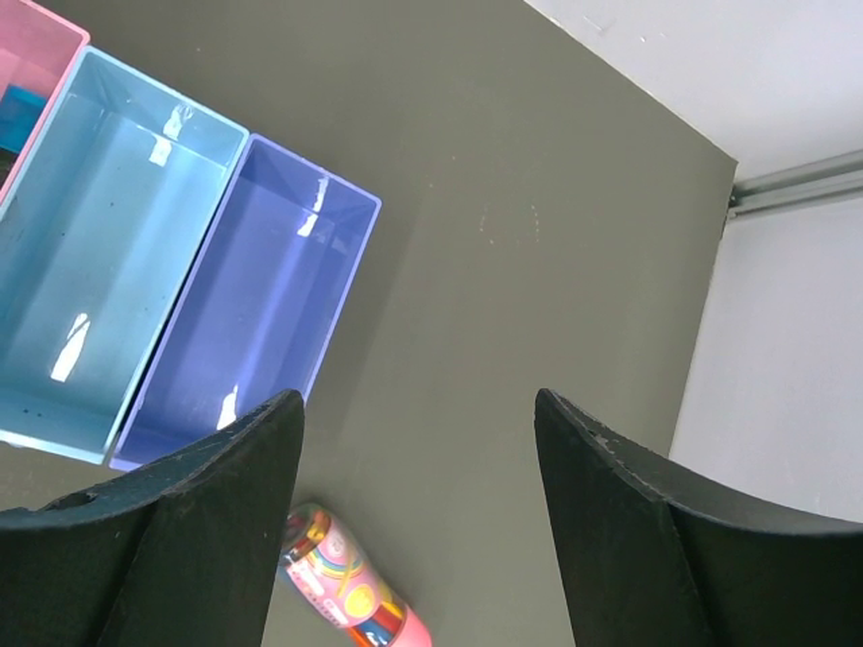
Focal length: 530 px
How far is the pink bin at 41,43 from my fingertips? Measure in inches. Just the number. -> 10.2
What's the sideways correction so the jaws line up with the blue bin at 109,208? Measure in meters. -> 0.173 left
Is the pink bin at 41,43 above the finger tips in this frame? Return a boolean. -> True
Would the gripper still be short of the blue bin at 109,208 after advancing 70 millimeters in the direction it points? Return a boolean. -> True
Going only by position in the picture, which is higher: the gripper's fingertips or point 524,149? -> Point 524,149
